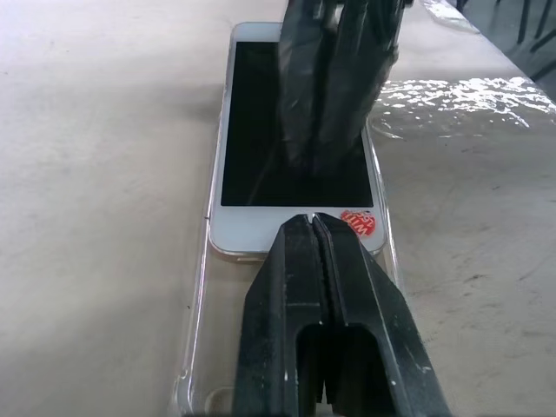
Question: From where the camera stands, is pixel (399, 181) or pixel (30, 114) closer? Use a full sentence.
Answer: Checking pixel (399, 181) against pixel (30, 114), the one with less depth is pixel (399, 181).

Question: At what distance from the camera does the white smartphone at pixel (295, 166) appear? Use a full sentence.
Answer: From the lens, the white smartphone at pixel (295, 166) is about 116 mm away.

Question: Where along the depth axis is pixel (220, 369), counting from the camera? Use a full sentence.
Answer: Looking through the camera, pixel (220, 369) is about 87 mm away.

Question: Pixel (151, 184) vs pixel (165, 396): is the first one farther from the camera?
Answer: Yes.

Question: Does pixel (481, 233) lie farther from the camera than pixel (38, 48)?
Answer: No.

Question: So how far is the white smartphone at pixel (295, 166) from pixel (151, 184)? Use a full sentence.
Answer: The direct distance between the white smartphone at pixel (295, 166) and pixel (151, 184) works out to 54 mm.

